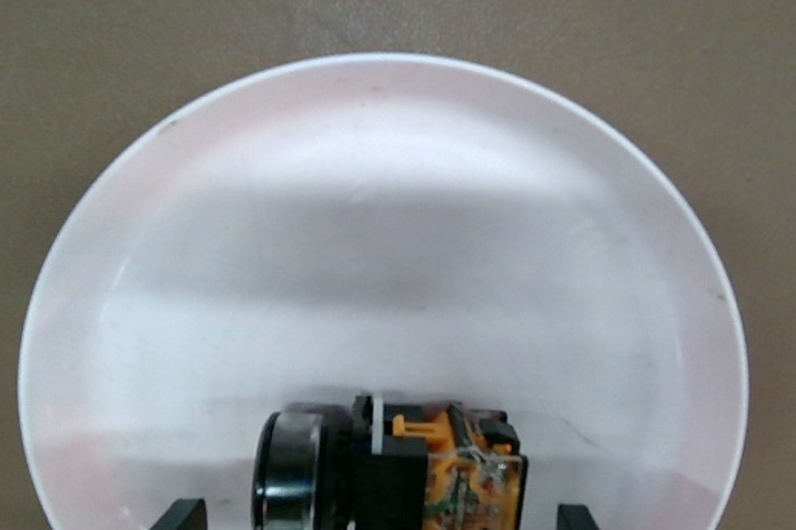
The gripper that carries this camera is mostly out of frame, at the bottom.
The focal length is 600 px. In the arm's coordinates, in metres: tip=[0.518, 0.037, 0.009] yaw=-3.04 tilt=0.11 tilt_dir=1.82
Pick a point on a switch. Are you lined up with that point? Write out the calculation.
Switch: pixel (392, 480)
Going straight down, the gripper lands at: (387, 518)
Gap right in the picture ~ 0.002 m
Gap up in the picture ~ 0.020 m
Picture right, in the arm's axes = (cos(yaw), sin(yaw)) = (cos(-3.04), sin(-3.04)) = (-0.995, -0.101)
Picture up, in the arm's axes = (-sin(yaw), cos(yaw)) = (0.101, -0.995)
Move = gap right * picture right + gap up * picture up = 0.002 * (-0.995, -0.101) + 0.020 * (0.101, -0.995) = (0.000, -0.020) m
Goal = tip + move = (0.518, 0.037) + (0.000, -0.020) = (0.518, 0.017) m
Length of the move = sqrt(0.000**2 + (-0.020)**2) = 0.02000 m
Lined up (within 0.02 m)? 0.02000 >= 0.02, so no
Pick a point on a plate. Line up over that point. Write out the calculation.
Plate: pixel (392, 238)
Going straight down, the gripper lands at: (387, 518)
Gap right in the picture ~ 0.003 m
Gap up in the picture ~ 0.075 m
Picture right, in the arm's axes = (cos(yaw), sin(yaw)) = (cos(-3.04), sin(-3.04)) = (-0.995, -0.101)
Picture up, in the arm's axes = (-sin(yaw), cos(yaw)) = (0.101, -0.995)
Move = gap right * picture right + gap up * picture up = 0.003 * (-0.995, -0.101) + 0.075 * (0.101, -0.995) = (0.005, -0.075) m
Goal = tip + move = (0.518, 0.037) + (0.005, -0.075) = (0.523, -0.038) m
Length of the move = sqrt(0.005**2 + (-0.075)**2) = 0.075 m
Lined up to begin with (within 0.02 m)? 0.075 >= 0.02, so no
